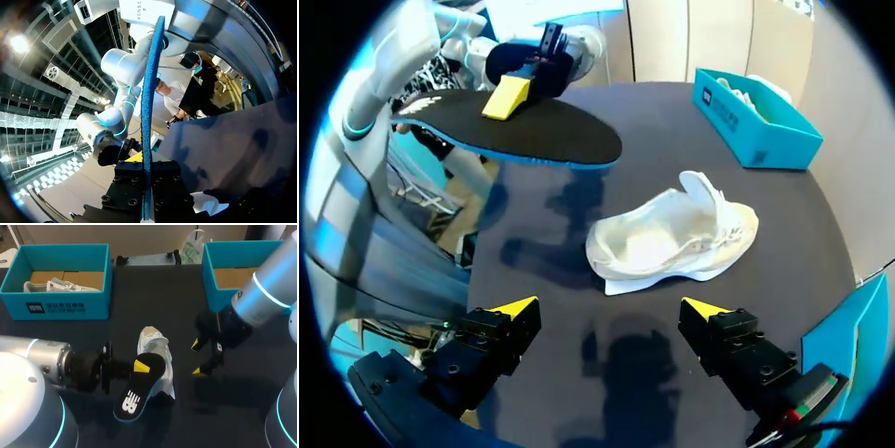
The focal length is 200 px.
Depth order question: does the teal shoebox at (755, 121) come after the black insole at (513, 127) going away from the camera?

Yep

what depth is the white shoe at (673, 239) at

Estimated at 275 millimetres.

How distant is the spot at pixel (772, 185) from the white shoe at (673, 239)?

Approximately 339 millimetres.

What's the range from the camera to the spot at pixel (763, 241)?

The camera is 296 millimetres from the spot at pixel (763, 241).

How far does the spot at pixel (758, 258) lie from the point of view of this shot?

283 millimetres from the camera.

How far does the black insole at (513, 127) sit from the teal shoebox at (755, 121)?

It's about 449 millimetres.

